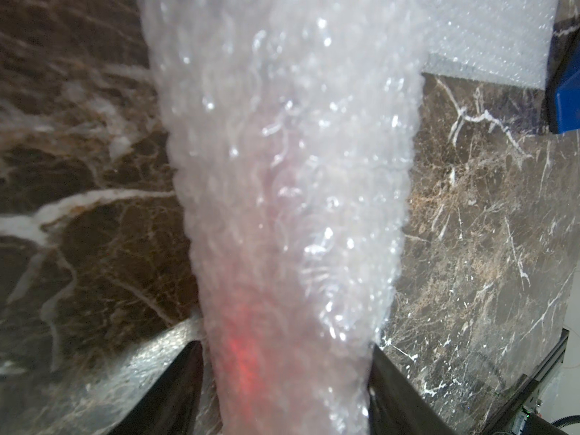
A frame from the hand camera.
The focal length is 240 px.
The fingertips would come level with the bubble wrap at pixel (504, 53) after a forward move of 7.3 inches.
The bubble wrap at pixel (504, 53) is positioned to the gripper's right.
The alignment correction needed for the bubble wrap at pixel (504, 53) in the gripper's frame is 7.6 inches right and 4.4 inches up.
